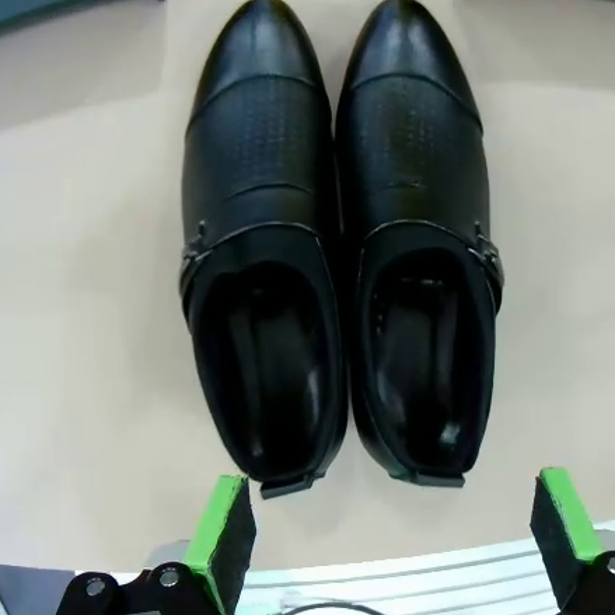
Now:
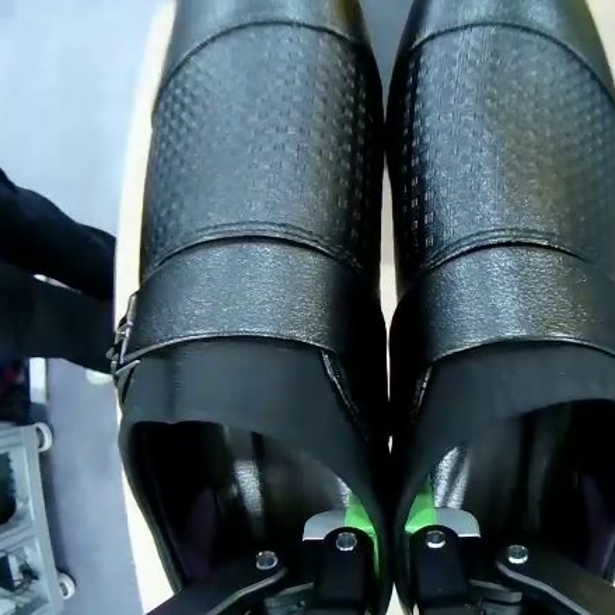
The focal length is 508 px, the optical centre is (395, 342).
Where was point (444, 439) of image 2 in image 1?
moved
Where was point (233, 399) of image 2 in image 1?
moved
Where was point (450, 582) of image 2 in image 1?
on the gripper
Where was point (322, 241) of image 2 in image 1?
moved
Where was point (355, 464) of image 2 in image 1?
moved
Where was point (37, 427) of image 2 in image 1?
out of view
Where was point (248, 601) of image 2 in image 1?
on the gripper
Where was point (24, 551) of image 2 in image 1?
out of view
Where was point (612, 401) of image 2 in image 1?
on the gripper
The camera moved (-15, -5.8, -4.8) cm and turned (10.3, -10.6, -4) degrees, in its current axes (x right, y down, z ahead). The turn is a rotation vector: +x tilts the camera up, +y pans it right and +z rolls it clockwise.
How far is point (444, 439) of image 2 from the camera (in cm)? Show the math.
Match in image 1: it moved, so can't triangulate
Depth by eye ≈ 10.9 cm
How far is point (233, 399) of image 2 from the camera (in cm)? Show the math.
Match in image 1: it moved, so can't triangulate
Depth by eye ≈ 10.1 cm
